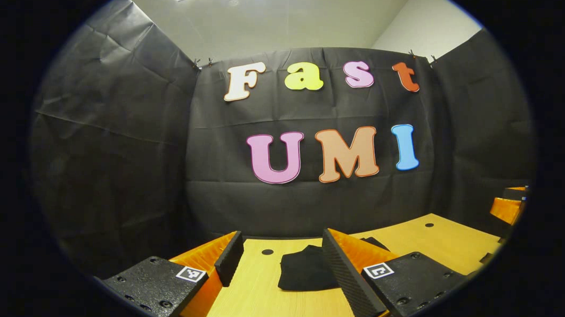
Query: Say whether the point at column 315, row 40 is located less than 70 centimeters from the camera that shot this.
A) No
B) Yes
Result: A) No
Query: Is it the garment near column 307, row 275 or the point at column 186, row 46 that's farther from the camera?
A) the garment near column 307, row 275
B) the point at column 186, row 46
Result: B) the point at column 186, row 46
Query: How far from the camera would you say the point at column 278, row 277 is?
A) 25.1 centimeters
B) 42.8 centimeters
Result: B) 42.8 centimeters
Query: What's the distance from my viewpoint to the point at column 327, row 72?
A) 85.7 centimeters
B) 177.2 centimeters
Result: A) 85.7 centimeters
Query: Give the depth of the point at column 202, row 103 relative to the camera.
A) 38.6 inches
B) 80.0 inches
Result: A) 38.6 inches
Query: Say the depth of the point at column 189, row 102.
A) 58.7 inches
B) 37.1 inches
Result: B) 37.1 inches
